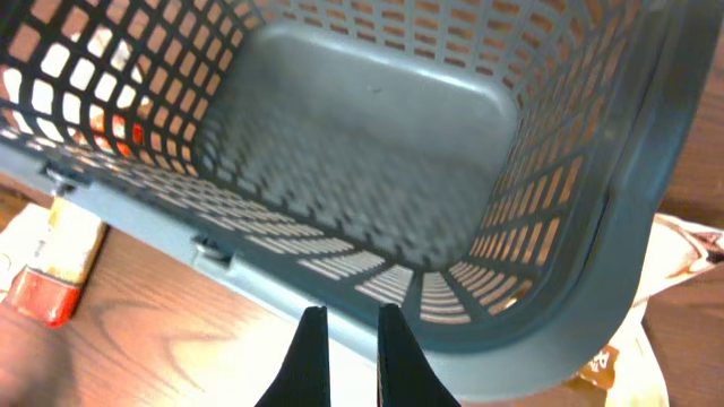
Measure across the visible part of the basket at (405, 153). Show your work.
Real size: about 27.2 cm
Opposite edges: (70, 199), (658, 199)
Apparent size = 658 - 70 = 588 px
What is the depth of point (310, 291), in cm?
15.8
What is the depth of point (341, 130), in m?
0.437
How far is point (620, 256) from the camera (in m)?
0.134
